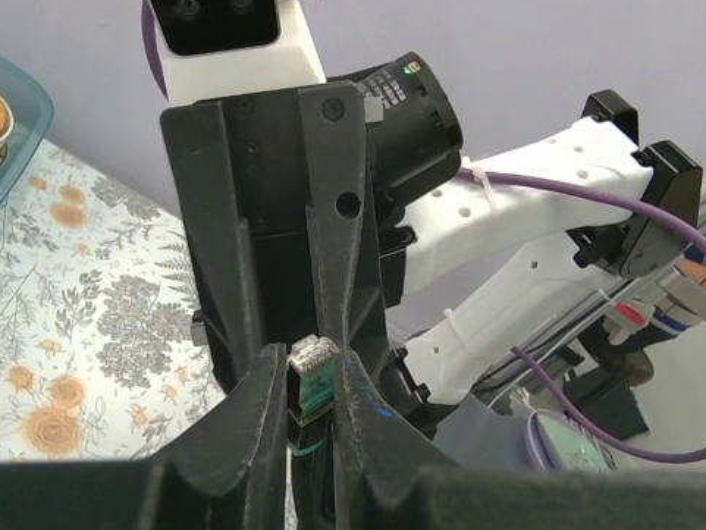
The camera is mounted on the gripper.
What's the distance from my viewpoint to the point at (507, 232) in cm? Just the number.
38.8
Tell me the distance from the viewpoint to the point at (281, 241). Give it in cm. Just the number.
20.6
What is the direct line distance between the point at (46, 220) and the point at (21, 27) in cm? Just the number.
26.0
what depth is the point at (46, 220) at
Give it in cm. Just the number.
60.7
The point at (562, 452) closer than 200 cm to the lens?
yes
Quick one: depth of the point at (21, 27) in cm? Just the number.
68.0
